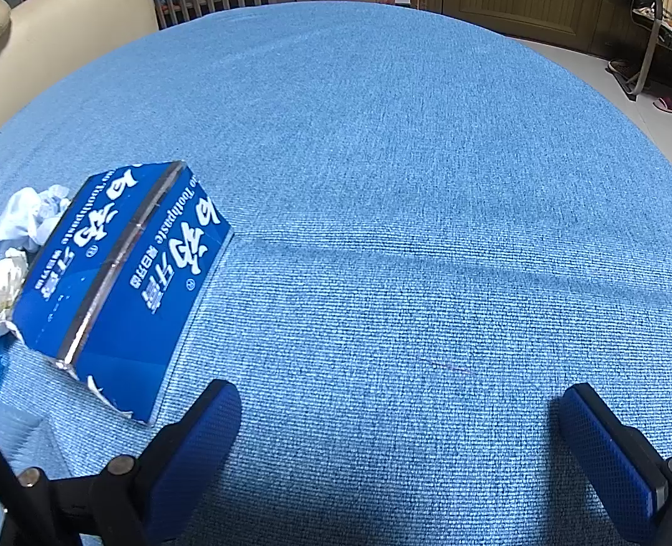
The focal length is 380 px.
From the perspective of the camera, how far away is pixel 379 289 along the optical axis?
13.7 centimetres

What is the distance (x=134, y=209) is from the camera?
12.6 centimetres

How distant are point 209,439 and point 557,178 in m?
0.183

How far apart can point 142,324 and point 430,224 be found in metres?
0.117

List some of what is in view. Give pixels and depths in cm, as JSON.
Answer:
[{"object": "torn blue toothpaste carton", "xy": [123, 282], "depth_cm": 11.4}]

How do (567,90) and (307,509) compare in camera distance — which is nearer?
(307,509)

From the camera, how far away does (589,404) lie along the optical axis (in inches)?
3.21

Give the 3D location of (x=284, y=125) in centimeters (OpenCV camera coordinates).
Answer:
(-3.3, -8.7, 21.5)

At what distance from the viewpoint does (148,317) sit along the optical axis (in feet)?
0.400

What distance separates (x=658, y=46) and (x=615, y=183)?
2441 mm

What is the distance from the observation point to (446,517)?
0.089 m

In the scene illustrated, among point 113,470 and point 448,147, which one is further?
point 448,147

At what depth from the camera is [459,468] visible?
0.317ft

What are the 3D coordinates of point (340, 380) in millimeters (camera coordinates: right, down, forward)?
(1, 34, 119)

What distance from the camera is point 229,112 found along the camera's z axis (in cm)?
23.7

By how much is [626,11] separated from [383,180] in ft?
8.279

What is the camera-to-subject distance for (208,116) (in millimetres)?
240

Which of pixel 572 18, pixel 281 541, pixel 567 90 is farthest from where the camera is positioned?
pixel 572 18
